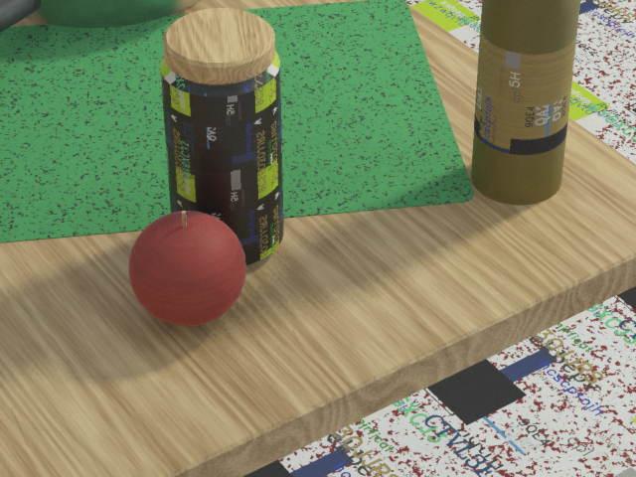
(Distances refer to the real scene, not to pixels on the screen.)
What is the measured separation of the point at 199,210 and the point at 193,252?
55 millimetres

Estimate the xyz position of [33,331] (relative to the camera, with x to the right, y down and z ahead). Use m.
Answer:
(-0.169, 0.055, 1.004)

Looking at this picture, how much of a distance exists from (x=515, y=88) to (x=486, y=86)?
2.2cm

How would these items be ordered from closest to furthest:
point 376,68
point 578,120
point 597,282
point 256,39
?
point 256,39
point 597,282
point 376,68
point 578,120

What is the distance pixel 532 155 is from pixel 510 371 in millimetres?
1113

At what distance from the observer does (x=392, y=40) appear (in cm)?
125.9

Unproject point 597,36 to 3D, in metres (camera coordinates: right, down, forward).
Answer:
(0.463, -0.335, 2.799)

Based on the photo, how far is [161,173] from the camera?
3.700ft

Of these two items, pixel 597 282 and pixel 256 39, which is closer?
pixel 256 39

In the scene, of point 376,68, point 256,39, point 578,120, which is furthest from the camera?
point 578,120

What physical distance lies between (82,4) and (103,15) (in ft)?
0.070

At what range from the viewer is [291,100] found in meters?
1.196

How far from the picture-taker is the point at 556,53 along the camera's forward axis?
1.032 meters

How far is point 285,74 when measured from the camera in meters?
1.223

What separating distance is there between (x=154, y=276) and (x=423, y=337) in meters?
0.163

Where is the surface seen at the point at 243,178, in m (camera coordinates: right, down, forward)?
(-0.044, -0.036, 1.001)

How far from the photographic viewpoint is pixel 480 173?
1.102 meters

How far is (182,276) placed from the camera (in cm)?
96.5

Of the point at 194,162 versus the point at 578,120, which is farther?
the point at 578,120

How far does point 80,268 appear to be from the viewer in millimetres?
1050

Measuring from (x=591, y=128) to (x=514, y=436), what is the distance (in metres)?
0.686

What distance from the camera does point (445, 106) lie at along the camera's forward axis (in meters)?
1.190

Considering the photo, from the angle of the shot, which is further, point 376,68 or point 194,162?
point 376,68
